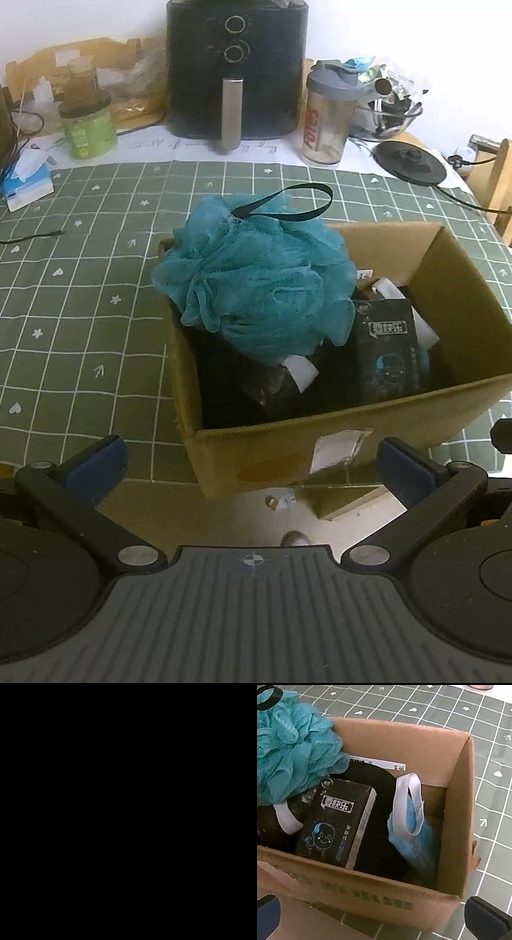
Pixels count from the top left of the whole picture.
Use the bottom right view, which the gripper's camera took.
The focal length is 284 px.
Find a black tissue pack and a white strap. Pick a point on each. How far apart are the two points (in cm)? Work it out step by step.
Black tissue pack: at (336, 825), depth ≈ 22.5 cm
White strap: at (411, 820), depth ≈ 25.8 cm
Offset in the image plane ≈ 6.4 cm
Depth offset = 25.8 - 22.5 = 3.3 cm
Distance = √(offset in the image plane² + depth offset²) = √(6.4² + 3.3²) = 7.2 cm
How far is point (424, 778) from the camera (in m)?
0.305
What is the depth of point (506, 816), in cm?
37.3
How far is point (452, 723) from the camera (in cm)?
47.2
